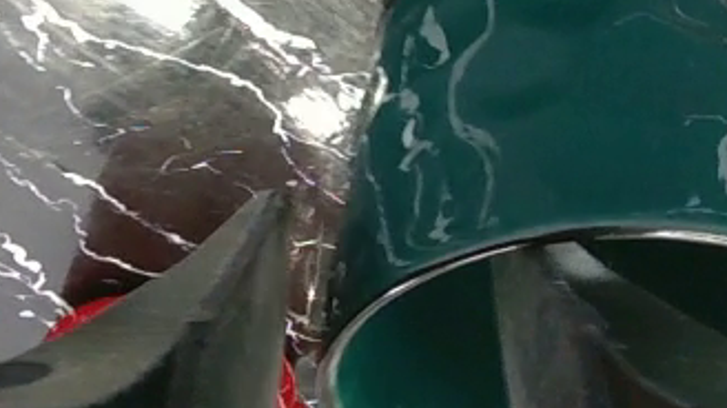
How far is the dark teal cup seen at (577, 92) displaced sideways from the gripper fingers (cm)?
right by 2.8cm
